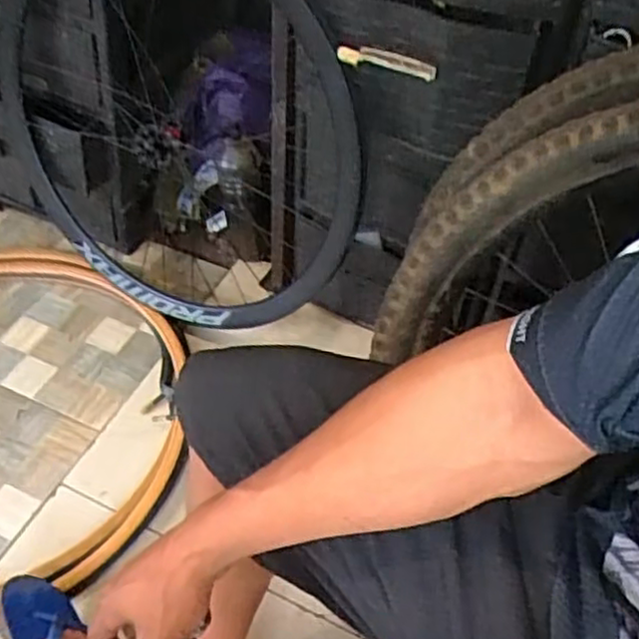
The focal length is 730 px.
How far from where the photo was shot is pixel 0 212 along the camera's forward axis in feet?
4.656

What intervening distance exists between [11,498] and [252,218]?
2.007 feet

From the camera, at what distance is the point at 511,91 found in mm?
851

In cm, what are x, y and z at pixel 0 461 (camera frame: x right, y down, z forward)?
(-47.2, 20.9, 107.6)

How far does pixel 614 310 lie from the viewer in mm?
299

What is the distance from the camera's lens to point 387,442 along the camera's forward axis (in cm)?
39.6

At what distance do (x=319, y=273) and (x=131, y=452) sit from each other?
1.278ft

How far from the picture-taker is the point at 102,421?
1.135 meters

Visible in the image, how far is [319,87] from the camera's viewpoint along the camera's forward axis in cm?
93.5

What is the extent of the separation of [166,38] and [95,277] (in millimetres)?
431

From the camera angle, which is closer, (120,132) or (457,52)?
(457,52)

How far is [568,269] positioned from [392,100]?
0.993 ft

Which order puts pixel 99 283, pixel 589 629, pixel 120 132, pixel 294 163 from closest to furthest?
pixel 589 629 → pixel 294 163 → pixel 120 132 → pixel 99 283

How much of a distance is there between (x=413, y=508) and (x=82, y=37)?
93.6 centimetres

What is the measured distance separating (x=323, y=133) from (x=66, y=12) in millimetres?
428

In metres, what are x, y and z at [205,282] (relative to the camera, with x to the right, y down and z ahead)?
(-0.205, -0.067, 1.311)

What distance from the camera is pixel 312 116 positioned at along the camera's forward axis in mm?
982

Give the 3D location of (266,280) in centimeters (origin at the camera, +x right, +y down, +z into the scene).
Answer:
(-9.4, -7.0, 130.2)

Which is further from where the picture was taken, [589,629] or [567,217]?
[567,217]

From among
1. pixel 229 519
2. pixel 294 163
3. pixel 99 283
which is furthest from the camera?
pixel 99 283

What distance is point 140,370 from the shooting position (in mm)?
1193

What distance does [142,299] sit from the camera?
4.059ft

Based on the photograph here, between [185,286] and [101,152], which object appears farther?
[185,286]
